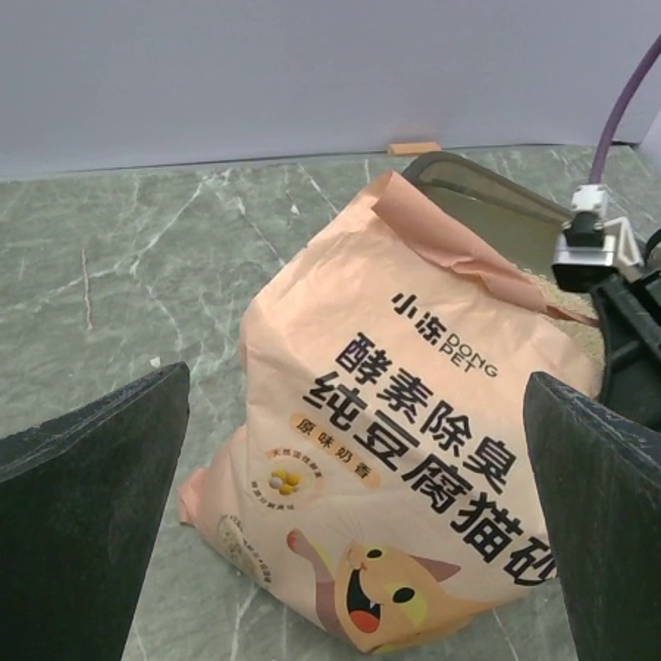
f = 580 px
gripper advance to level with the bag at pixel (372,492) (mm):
30
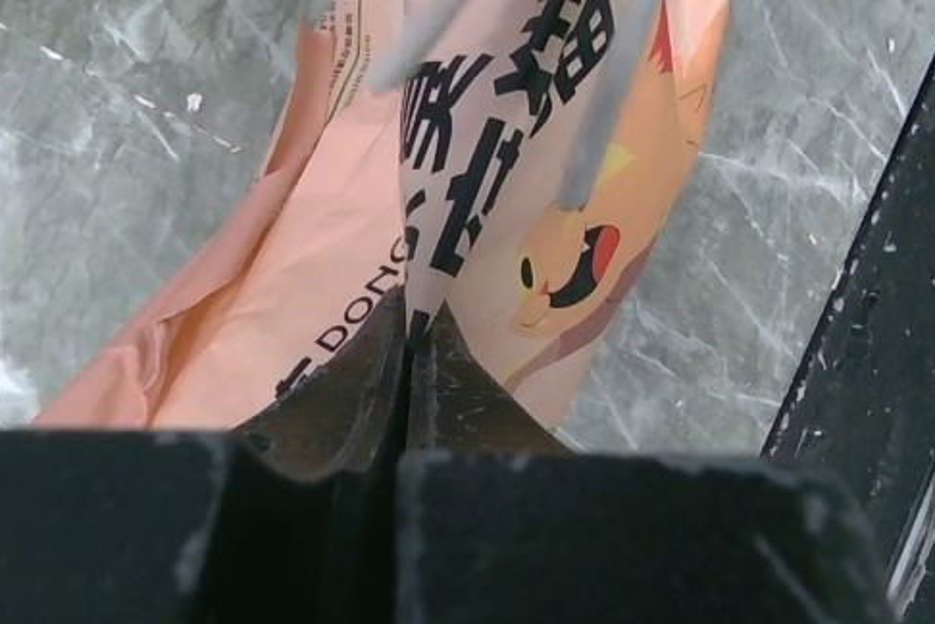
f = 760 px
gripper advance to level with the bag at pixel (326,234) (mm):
23
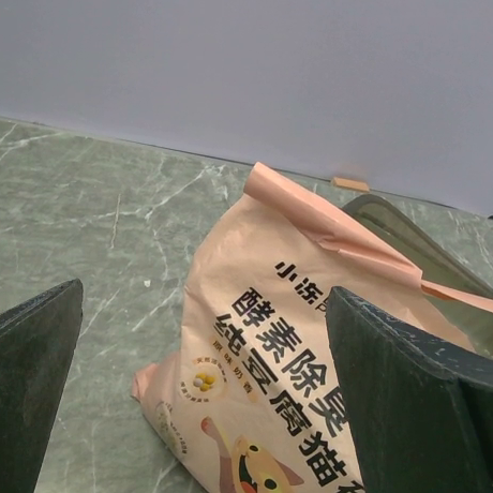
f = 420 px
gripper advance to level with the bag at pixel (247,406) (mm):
17
